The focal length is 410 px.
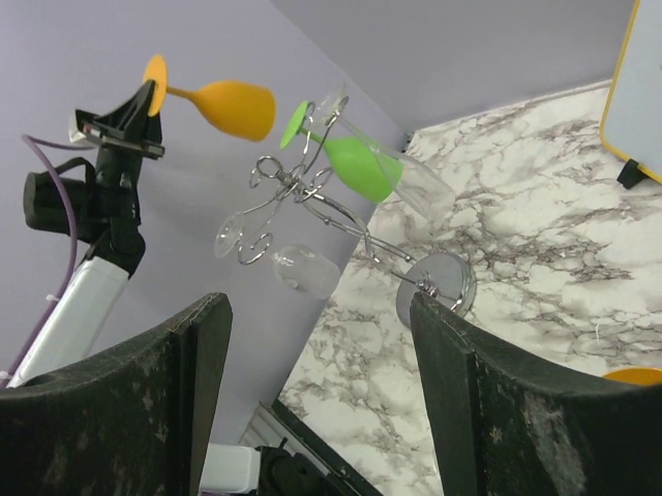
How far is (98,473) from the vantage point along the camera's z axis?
0.069 m

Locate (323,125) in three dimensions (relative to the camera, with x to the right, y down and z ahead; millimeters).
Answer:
(-13, -149, 481)

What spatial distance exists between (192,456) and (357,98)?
0.961 metres

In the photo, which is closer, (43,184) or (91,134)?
(43,184)

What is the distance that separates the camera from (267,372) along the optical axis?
0.884 meters

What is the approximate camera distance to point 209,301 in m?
0.132

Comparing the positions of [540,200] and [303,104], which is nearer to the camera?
[303,104]

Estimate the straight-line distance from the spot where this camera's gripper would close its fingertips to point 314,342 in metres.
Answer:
0.729

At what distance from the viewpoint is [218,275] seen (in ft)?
2.658

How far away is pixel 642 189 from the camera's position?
51.1cm

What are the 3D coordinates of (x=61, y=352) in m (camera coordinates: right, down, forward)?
(-0.304, 0.114, 0.447)

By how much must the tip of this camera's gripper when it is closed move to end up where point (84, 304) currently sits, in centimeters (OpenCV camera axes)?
(-29.2, 4.4, 33.0)

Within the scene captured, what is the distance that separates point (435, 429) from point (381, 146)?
1.666 feet

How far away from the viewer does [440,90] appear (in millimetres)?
853

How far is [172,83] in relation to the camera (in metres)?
0.740

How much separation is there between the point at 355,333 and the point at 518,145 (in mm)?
453

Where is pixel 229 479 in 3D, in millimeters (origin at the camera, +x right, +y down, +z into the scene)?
(-137, 298, 522)

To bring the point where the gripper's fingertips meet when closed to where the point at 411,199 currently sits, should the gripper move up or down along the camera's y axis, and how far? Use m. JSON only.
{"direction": "up", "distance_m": 0.097}

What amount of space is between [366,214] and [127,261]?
1.922 ft

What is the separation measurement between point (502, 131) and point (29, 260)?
0.851 m

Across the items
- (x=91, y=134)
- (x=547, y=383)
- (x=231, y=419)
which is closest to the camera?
(x=547, y=383)

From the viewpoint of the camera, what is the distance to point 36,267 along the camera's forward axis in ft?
2.120

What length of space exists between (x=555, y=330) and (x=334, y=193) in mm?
569

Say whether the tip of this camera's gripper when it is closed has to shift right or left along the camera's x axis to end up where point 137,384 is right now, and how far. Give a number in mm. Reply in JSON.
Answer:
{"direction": "left", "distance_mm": 33}

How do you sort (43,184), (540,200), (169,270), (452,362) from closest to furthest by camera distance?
(452,362), (43,184), (540,200), (169,270)

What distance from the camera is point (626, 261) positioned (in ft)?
1.579
